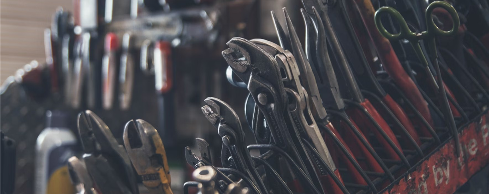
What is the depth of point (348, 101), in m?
0.573
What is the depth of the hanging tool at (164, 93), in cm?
146.0
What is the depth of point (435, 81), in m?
0.567
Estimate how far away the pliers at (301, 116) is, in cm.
52.6
